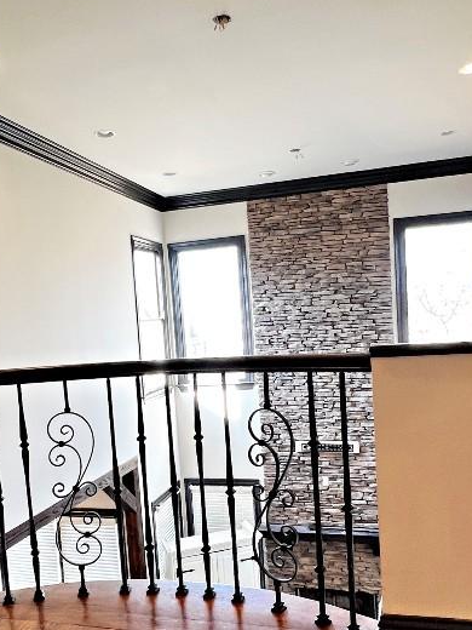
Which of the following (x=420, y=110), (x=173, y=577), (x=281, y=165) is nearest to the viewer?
(x=420, y=110)

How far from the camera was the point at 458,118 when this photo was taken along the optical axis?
15.7 ft

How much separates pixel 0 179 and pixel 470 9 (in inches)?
118

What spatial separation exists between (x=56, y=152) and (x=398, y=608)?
13.6ft

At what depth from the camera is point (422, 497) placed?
1612mm

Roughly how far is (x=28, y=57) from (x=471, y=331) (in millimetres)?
4954

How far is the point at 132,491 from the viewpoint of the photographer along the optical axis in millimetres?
5648

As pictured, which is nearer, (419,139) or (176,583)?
(176,583)

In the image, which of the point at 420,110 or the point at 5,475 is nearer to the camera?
the point at 5,475

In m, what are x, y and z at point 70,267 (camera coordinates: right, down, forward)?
(-1.39, -0.39, 4.86)

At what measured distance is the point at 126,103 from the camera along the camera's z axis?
12.8 ft

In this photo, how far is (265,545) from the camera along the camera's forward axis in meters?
6.64

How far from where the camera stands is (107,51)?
3.16 meters

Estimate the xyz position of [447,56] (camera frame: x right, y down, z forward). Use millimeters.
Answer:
(1239, -1509, 3616)

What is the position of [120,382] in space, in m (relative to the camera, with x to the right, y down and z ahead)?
(-1.15, 0.67, 5.66)

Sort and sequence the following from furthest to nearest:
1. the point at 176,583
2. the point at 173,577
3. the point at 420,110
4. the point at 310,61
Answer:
1. the point at 173,577
2. the point at 420,110
3. the point at 310,61
4. the point at 176,583

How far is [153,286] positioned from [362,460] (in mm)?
3085

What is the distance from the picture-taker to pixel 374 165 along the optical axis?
6.10 metres

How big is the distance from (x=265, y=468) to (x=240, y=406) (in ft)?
2.52

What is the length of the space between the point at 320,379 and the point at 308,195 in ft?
6.68

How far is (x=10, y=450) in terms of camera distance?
3796 millimetres

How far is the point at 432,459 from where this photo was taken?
1.60 meters
